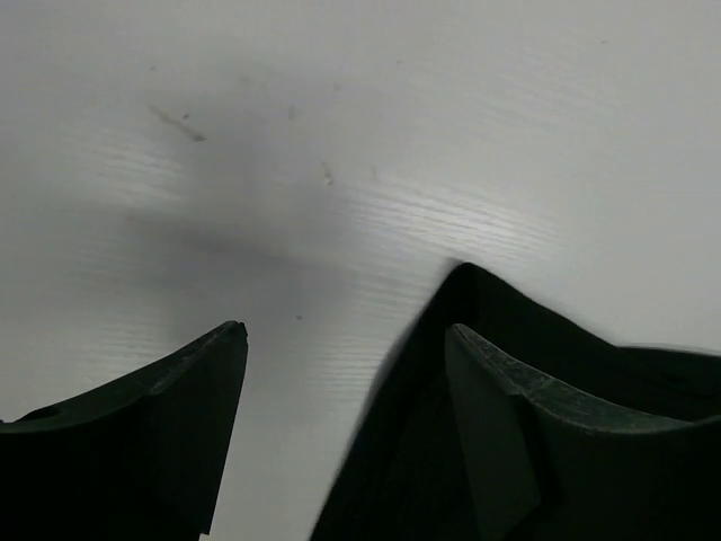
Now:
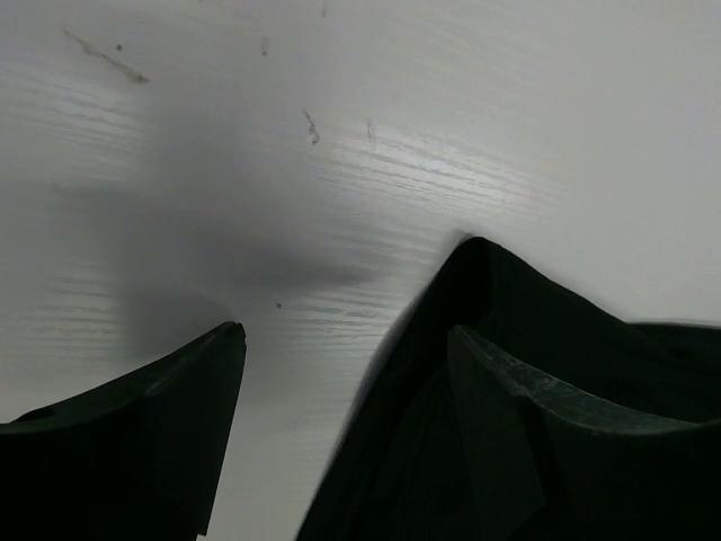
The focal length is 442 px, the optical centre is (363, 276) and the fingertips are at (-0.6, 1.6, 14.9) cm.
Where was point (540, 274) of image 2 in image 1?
[524, 296]
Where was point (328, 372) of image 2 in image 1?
[339, 380]
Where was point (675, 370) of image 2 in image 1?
[668, 392]
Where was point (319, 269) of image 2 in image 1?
[329, 287]
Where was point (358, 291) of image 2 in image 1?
[364, 308]
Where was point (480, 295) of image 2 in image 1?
[472, 314]
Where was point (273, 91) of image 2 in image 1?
[294, 146]
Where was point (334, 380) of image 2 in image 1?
[344, 387]
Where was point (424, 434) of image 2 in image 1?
[427, 442]
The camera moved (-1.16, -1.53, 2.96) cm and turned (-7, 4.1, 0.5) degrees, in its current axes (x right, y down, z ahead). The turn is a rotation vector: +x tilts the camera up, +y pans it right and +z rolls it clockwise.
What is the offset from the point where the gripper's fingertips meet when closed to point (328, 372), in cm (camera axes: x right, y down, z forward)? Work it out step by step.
Match in image 1: (339, 380)
Lens distortion: small
Without the rotation = (339, 380) rotated by (7, -4.1, -0.5) degrees = (309, 325)
Parallax in y = 325 - 372 = -47 px
Pixels from centre = 325 - 276 = 49 px
Depth = (focal length * move down - pixels from centre * move ahead) / parallax = (442 * (-1.53) - 49 * 2.96) / (-47) = (-676.26 - 145.04) / (-47) = -821.3 / (-47) = 17.5 cm
Right of the camera = (x - centre x) * depth / focal length = (328 - 363) * 17.5 / 442 = -1.4 cm
Down from the camera = (y - centre y) * depth / focal length = (372 - 276) * 17.5 / 442 = 3.8 cm
Offset = (right, down, depth) - fingertips = (-1.4, 3.8, 17.5) - (-0.6, 1.6, 14.9) = (-0.8, 2.2, 2.6) cm
Is that point where the fingertips would close? no
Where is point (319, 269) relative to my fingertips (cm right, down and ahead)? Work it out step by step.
Match in image 1: (329, 287)
Lens distortion: small
Without the rotation = (329, 287) rotated by (7, -4.1, -0.5) degrees = (297, 233)
Parallax in y = 233 - 269 = -36 px
Pixels from centre = 233 - 276 = -43 px
Depth = (focal length * move down - pixels from centre * move ahead) / parallax = (442 * (-1.53) - (-43) * 2.96) / (-36) = (-676.26 - (-127.28)) / (-36) = -548.98 / (-36) = 15.2 cm
Right of the camera = (x - centre x) * depth / focal length = (319 - 363) * 15.2 / 442 = -1.5 cm
Down from the camera = (y - centre y) * depth / focal length = (269 - 276) * 15.2 / 442 = -0.2 cm
Offset = (right, down, depth) - fingertips = (-1.5, -0.2, 15.2) - (-0.6, 1.6, 14.9) = (-0.9, -1.8, 0.3) cm
Is that point where the fingertips would close? no
